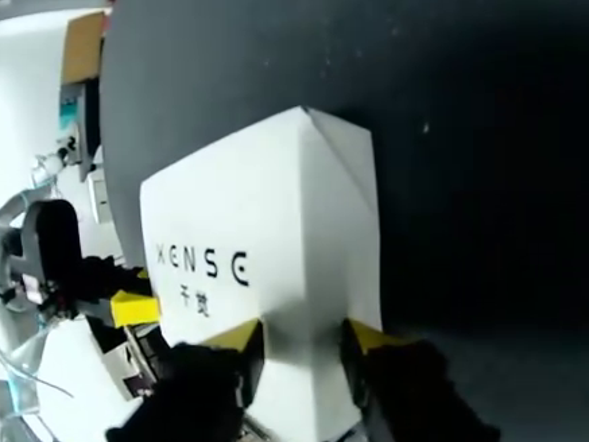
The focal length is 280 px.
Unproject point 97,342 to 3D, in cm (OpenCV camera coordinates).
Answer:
(-134.7, 84.4, 145.7)

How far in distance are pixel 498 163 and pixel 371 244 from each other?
0.062m

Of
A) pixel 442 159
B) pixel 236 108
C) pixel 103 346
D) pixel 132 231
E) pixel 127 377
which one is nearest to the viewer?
pixel 442 159

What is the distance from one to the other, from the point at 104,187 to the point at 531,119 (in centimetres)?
292.1

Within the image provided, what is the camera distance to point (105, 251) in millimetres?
2625

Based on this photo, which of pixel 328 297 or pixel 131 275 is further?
pixel 131 275

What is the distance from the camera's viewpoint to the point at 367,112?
114 millimetres

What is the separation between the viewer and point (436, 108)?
0.304 ft

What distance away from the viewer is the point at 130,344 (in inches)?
68.36

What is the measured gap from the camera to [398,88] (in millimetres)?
101

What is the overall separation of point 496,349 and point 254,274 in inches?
4.45

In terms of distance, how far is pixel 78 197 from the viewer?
2.351 m

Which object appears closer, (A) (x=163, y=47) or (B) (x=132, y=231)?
(A) (x=163, y=47)

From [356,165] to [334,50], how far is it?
61 mm

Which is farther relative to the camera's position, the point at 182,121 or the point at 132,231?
the point at 132,231

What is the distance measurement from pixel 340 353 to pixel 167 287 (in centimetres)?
13.5

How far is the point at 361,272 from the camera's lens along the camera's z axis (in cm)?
10.9

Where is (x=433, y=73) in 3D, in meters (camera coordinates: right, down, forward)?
(0.054, -0.057, 0.089)

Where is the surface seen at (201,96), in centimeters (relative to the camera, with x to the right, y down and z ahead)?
(-7.6, -10.0, 20.4)

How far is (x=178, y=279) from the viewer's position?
0.166 meters

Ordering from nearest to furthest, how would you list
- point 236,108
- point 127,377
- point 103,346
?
1. point 236,108
2. point 103,346
3. point 127,377

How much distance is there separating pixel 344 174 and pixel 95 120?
1331 millimetres

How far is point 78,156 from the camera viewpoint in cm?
128.4
